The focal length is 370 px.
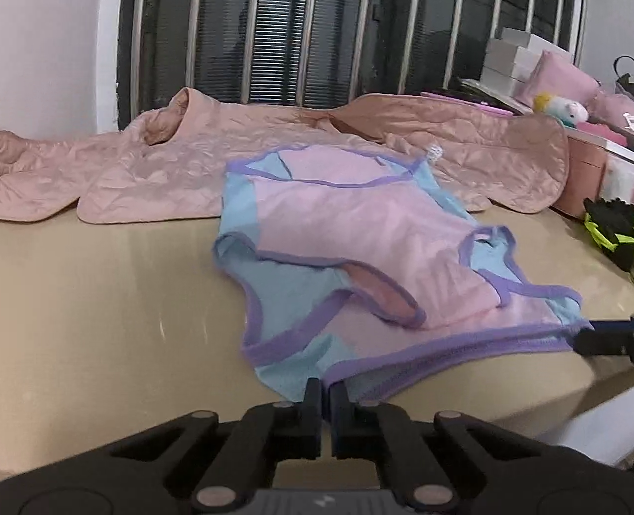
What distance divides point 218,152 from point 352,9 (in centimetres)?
57.0

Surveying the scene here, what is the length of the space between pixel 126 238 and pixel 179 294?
0.372 feet

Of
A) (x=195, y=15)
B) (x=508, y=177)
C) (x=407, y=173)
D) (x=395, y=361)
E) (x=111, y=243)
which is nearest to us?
(x=395, y=361)

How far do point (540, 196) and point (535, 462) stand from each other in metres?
0.572

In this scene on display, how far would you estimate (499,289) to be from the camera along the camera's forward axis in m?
0.256

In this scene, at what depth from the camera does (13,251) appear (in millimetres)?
278

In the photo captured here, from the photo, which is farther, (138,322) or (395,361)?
(138,322)

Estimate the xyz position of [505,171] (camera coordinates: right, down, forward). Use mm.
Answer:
(334, -161, 595)

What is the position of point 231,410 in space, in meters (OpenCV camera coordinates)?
(-0.041, 0.071, 0.161)

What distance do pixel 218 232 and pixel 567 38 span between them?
1.323m

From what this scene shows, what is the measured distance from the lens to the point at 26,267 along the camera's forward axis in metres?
0.255

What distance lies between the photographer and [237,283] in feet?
0.842

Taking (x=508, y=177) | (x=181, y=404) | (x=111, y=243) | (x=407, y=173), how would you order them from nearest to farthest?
(x=181, y=404) < (x=111, y=243) < (x=407, y=173) < (x=508, y=177)

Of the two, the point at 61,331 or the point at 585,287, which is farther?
the point at 585,287

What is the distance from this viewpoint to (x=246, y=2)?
716mm

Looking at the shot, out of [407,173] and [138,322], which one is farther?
[407,173]

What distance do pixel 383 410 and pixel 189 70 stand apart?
871mm

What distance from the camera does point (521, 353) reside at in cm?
20.9

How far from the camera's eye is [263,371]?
0.601ft

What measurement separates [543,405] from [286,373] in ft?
0.484

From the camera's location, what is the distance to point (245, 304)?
0.773 ft

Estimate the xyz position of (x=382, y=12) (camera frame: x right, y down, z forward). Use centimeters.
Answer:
(17.1, -68.2, 85.5)

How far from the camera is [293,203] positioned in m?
0.379
